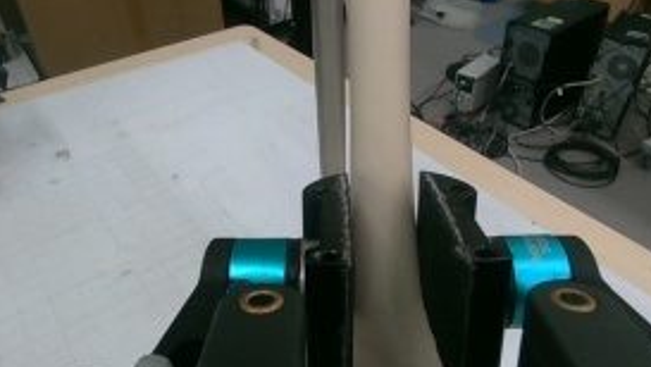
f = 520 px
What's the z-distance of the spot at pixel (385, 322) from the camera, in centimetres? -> about 10.4 cm
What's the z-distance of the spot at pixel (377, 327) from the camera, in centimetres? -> about 10.5 cm
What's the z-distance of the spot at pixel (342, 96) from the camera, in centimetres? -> about 32.3 cm
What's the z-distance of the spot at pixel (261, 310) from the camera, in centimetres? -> about 6.6 cm
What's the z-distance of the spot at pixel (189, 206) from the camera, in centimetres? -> about 52.7 cm
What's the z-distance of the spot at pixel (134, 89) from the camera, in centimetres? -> about 75.3 cm
